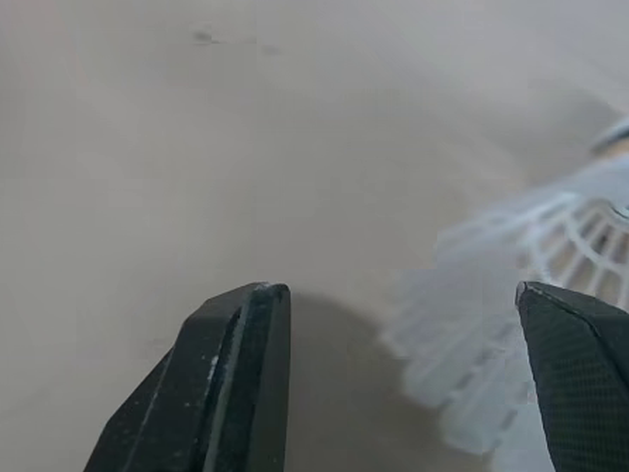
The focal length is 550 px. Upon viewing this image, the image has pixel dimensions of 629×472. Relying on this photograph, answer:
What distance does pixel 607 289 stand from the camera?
12.5 centimetres

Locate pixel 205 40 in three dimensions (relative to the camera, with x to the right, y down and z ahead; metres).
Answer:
(-0.029, -0.052, 0.150)

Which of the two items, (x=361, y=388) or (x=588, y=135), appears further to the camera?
(x=588, y=135)

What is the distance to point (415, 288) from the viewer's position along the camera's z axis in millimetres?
117

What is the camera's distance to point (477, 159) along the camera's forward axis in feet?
0.459

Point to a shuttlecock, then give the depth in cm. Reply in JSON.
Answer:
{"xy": [600, 281], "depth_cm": 12.6}

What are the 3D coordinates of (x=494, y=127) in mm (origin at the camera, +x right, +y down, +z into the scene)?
(49, -29, 148)

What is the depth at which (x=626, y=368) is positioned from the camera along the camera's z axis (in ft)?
0.210

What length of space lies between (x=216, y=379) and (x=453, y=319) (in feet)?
0.212

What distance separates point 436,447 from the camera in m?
0.098

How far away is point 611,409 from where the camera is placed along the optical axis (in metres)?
0.065

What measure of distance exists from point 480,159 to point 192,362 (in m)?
0.099

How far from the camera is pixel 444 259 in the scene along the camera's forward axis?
0.402 ft

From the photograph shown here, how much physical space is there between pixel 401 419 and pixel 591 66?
0.131 m

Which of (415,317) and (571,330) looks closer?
(571,330)

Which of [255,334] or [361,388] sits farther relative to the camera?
[361,388]

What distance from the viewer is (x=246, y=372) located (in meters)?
0.068
